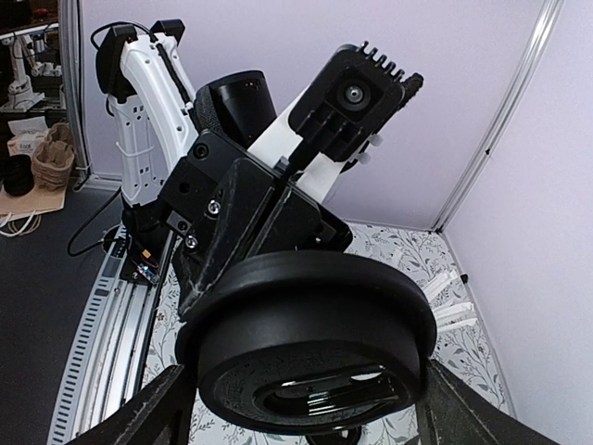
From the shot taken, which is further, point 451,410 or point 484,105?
point 484,105

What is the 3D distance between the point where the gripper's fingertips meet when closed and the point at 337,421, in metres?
0.025

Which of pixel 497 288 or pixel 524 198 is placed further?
pixel 497 288

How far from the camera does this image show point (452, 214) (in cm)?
85.9

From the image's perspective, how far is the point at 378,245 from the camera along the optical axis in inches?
30.34

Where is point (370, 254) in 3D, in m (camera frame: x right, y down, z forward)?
(0.172, 0.082, 0.739)

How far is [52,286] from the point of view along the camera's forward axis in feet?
1.561

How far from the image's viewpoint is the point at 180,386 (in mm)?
86

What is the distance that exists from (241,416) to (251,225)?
6.9 cm

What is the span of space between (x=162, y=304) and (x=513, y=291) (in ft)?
2.412

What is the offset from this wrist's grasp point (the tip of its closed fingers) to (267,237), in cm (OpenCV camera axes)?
(-1.3, -4.6, 2.3)

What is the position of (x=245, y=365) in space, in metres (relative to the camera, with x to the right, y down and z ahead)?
(-0.013, 0.036, 0.073)

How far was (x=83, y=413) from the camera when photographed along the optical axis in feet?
1.121

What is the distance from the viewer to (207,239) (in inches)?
5.56

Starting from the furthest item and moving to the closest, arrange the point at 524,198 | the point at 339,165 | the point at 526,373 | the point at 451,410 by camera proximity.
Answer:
the point at 524,198 > the point at 526,373 > the point at 339,165 > the point at 451,410

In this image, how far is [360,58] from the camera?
0.390 feet

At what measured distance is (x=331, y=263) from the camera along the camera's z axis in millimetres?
78

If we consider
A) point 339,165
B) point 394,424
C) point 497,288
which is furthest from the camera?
point 497,288

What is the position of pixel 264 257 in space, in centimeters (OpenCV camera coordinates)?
(-0.9, 0.9, 8.1)

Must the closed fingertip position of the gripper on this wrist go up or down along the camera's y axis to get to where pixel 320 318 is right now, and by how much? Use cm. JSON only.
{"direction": "up", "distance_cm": 2.9}

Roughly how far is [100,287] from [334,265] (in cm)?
58.7

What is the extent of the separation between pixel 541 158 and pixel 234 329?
0.745 meters

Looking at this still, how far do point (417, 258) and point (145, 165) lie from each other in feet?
2.142

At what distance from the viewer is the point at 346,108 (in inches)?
5.19

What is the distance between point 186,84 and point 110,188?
54.1cm

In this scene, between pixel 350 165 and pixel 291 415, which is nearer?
pixel 291 415

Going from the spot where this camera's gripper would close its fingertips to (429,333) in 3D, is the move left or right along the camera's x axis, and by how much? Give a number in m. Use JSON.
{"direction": "right", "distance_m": 0.040}
